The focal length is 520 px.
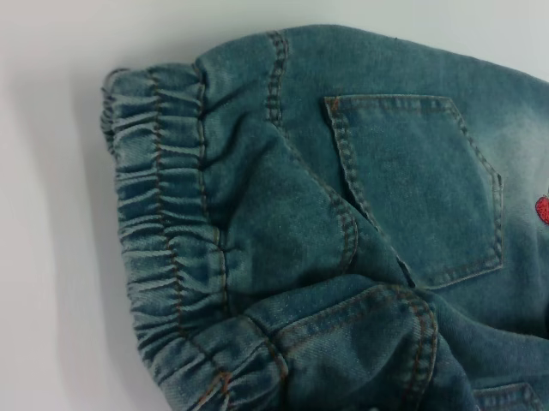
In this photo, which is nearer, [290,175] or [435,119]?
[290,175]

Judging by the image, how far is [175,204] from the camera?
211 mm

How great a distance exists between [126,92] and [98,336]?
0.093m

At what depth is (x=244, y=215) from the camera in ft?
0.737

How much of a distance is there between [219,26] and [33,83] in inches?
3.85

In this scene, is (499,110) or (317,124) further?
(499,110)

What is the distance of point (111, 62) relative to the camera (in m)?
0.228

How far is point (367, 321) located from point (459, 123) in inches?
6.60

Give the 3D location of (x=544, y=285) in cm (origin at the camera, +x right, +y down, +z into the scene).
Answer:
(16.8, 4.7, 32.1)

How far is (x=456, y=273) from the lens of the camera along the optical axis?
0.295 m

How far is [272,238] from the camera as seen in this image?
0.227 m

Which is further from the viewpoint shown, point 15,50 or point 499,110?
point 499,110

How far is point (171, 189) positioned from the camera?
8.32 inches

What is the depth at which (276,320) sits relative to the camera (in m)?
0.213

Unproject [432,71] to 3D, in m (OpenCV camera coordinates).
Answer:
(0.104, -0.086, 0.332)

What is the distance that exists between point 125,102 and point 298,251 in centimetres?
9.5

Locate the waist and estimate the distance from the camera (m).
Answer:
(159,249), 0.205 m

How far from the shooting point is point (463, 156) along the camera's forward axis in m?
0.326
